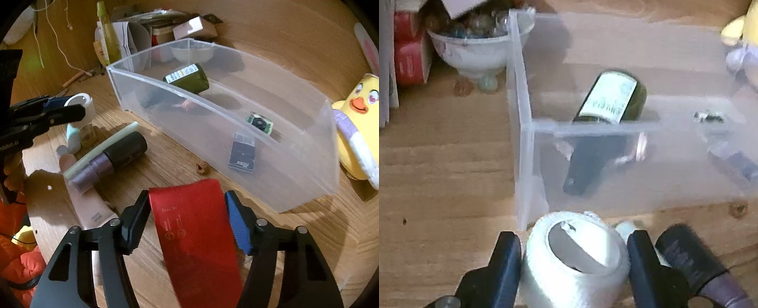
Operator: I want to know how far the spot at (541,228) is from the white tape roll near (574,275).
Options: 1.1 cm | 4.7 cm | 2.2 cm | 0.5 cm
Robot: 2.2 cm
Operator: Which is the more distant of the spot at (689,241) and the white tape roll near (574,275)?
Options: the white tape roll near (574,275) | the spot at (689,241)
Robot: the spot at (689,241)
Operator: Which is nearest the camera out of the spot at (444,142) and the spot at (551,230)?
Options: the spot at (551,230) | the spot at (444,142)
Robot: the spot at (551,230)
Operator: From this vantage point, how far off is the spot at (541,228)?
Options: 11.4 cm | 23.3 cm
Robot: 11.4 cm
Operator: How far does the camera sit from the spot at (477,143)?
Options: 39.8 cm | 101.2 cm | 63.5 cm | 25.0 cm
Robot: 25.0 cm
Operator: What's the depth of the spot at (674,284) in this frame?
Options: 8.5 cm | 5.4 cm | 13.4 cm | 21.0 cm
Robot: 8.5 cm
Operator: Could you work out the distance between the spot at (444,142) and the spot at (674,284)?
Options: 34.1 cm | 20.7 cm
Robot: 20.7 cm
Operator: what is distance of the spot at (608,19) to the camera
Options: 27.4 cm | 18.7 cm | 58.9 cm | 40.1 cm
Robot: 27.4 cm
